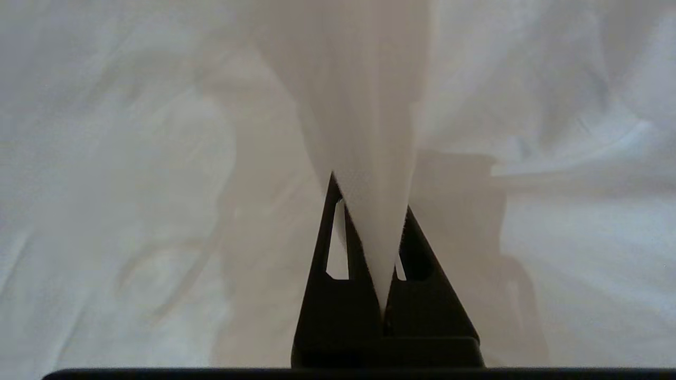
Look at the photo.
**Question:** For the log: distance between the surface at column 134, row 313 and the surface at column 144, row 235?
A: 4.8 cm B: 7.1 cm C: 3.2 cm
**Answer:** A

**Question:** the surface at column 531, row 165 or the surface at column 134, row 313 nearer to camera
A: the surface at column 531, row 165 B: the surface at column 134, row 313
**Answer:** A

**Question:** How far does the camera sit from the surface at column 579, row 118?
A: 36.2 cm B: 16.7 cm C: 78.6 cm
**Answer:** B

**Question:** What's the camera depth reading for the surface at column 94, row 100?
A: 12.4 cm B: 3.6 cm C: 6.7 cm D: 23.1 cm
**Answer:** D

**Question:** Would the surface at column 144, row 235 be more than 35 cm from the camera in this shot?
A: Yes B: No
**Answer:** B

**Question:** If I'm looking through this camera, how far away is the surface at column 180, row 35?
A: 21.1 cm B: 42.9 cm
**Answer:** A

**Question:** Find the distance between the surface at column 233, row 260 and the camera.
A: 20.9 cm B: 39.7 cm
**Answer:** A

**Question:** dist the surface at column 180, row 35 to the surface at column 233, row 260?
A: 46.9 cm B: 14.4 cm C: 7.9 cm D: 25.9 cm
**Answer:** B

